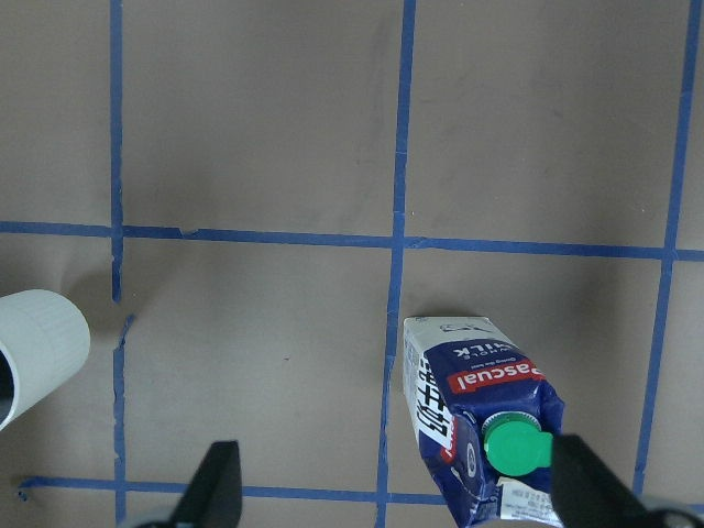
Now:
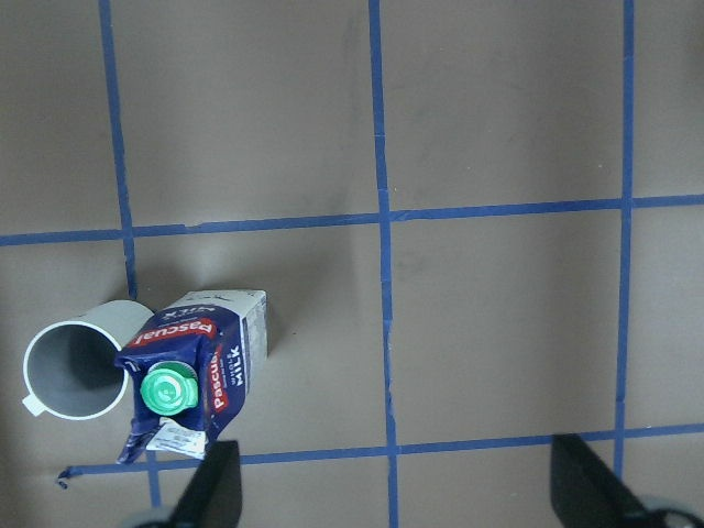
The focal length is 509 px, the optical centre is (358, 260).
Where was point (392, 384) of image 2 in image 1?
[388, 426]
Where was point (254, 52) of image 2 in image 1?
[274, 49]
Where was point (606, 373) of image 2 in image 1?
[626, 438]
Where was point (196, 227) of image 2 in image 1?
[192, 232]
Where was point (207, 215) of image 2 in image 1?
[205, 221]
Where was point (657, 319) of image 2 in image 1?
[689, 385]
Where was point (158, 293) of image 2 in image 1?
[145, 301]
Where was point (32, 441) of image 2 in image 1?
out of view
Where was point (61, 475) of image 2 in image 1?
[21, 485]
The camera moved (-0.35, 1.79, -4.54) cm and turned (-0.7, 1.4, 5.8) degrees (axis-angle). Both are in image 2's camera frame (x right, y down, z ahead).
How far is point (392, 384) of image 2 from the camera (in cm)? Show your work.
Match in image 1: (388, 426)
Lens distortion: small
Corrected for the turn = (388, 426) rotated by (0.7, -1.4, -5.8) degrees = (392, 416)
Parallax in y = 416 − 384 = 32 px
Pixels from centre = 416 − 260 = 156 px
Depth = (focal length × move down − pixels from centre × move ahead) ÷ parallax = (509 × 1.79 − 156 × (-4.54)) ÷ 32 = (911.11 − (-708.24)) ÷ 32 = 1619.35 ÷ 32 = 50.6 cm
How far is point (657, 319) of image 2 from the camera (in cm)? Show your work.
Match in image 1: (689, 385)
Lens distortion: small
Corrected for the turn = (689, 385) rotated by (0.7, -1.4, -5.8) degrees = (681, 344)
Parallax in y = 344 − 319 = 25 px
Pixels from centre = 344 − 260 = 84 px
Depth = (focal length × move down − pixels from centre × move ahead) ÷ parallax = (509 × 1.79 − 84 × (-4.54)) ÷ 25 = (911.11 − (-381.36)) ÷ 25 = 1292.47 ÷ 25 = 51.7 cm
